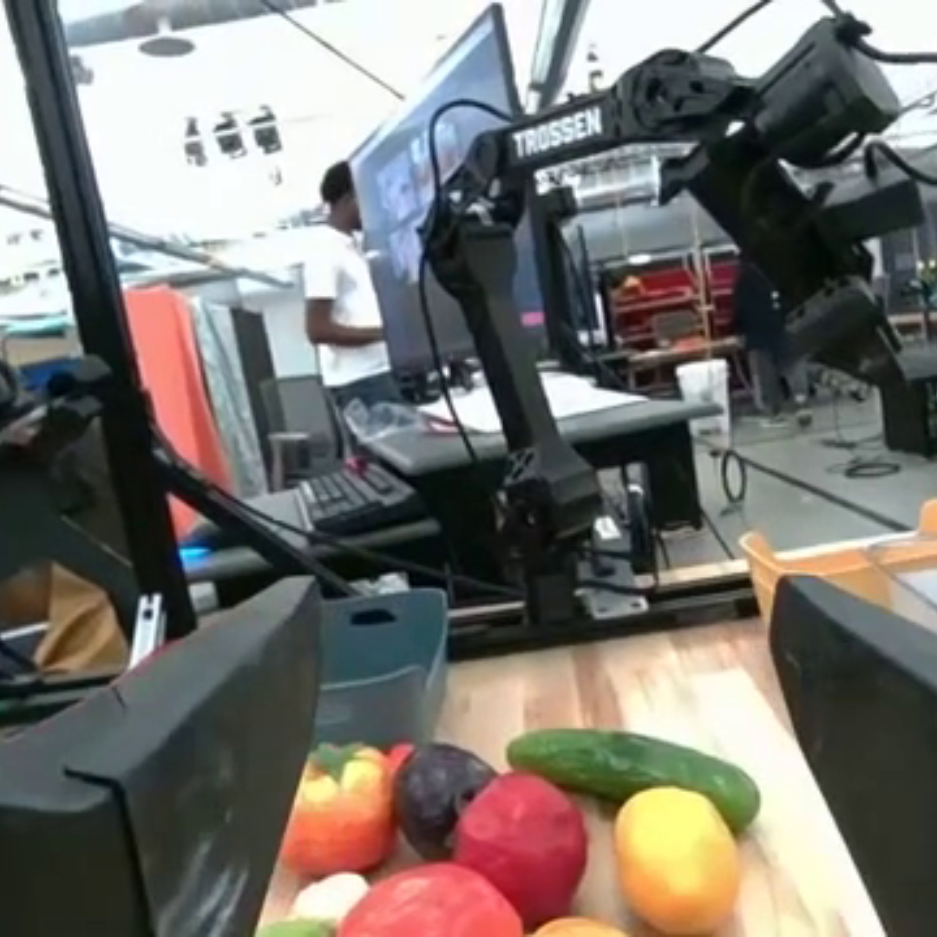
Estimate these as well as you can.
On a mirror-reversed display of this view, which side of the garlic would the red fruit at (521,834) show up on, left or right?
left
If the garlic were nudged slightly leftward in the image, would it get farther sideways from the red fruit at (521,834)?
yes
